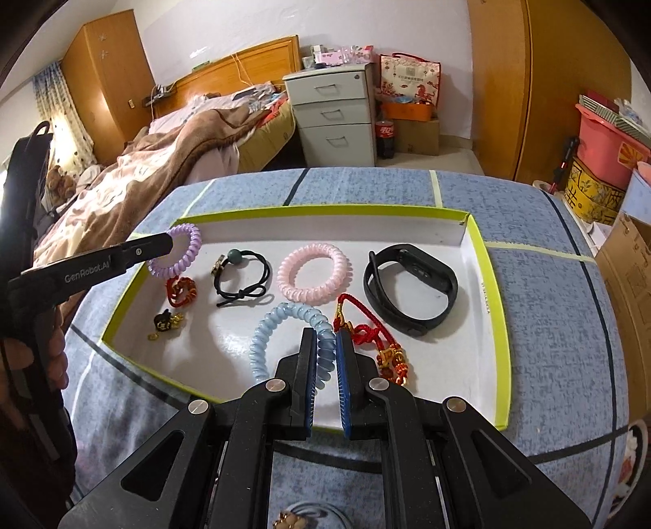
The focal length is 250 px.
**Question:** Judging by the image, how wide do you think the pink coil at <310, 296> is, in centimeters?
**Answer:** 5.3 cm.

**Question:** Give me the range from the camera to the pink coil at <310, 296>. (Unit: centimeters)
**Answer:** 16.9 cm.

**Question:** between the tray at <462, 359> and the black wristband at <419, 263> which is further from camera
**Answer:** The black wristband.

